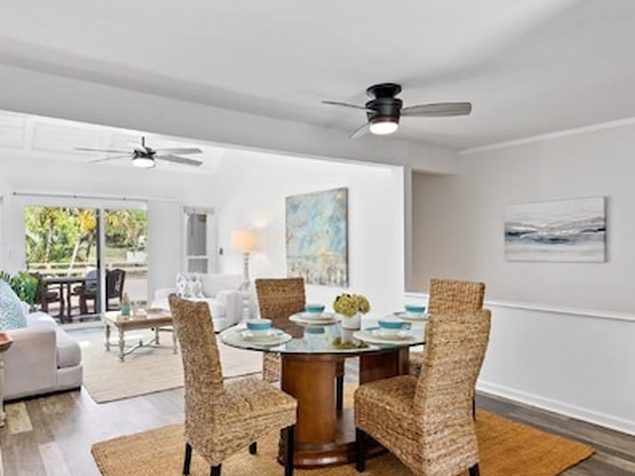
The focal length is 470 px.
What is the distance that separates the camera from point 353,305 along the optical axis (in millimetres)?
3159

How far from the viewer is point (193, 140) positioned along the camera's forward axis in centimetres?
365

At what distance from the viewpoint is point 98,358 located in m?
5.17

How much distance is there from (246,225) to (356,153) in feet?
10.9

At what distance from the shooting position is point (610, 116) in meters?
4.41

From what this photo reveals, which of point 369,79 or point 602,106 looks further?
point 602,106

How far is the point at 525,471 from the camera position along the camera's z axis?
2874 mm

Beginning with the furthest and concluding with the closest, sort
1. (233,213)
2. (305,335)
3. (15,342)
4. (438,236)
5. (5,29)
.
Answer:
1. (233,213)
2. (438,236)
3. (15,342)
4. (305,335)
5. (5,29)

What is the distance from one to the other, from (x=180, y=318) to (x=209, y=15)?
4.99ft

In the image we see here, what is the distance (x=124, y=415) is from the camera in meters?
3.49

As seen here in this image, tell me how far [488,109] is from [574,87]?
0.64m

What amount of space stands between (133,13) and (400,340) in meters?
2.22

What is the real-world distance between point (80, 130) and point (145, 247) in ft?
7.10

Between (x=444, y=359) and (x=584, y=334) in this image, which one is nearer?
(x=444, y=359)

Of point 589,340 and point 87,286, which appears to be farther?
point 87,286

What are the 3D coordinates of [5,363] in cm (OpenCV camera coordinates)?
(-259, 104, 362)

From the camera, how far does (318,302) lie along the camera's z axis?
6245 mm

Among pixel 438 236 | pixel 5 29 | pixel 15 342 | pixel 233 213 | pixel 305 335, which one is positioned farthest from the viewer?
pixel 233 213

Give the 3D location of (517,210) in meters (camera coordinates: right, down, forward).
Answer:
(2.06, -0.28, 5.27)

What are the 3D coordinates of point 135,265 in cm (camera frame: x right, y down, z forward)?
(-307, 46, 762)

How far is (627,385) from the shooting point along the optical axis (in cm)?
360

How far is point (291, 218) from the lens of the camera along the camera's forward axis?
6.70 meters

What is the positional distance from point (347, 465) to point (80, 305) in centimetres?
577
